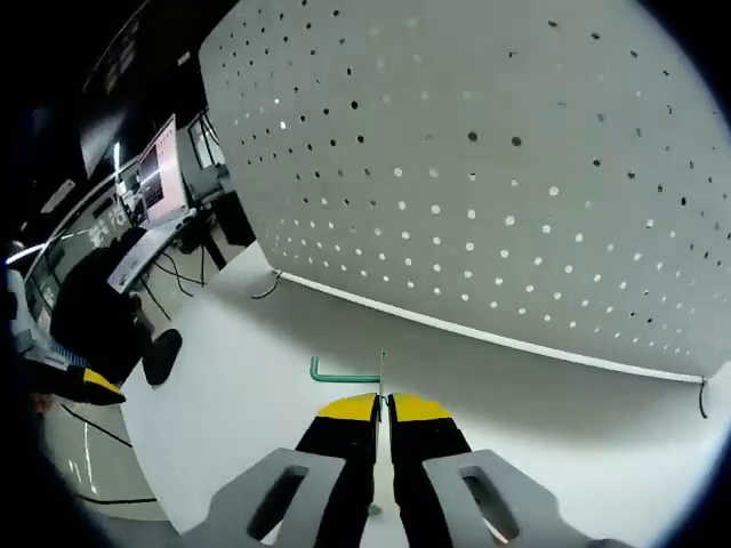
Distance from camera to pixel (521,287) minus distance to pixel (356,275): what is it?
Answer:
approx. -92 millimetres
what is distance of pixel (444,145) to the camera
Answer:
approx. 125 millimetres
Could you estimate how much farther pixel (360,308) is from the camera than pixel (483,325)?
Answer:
approx. 70 millimetres
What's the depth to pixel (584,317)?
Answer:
approx. 142 millimetres
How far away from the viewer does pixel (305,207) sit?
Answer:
approx. 223 millimetres
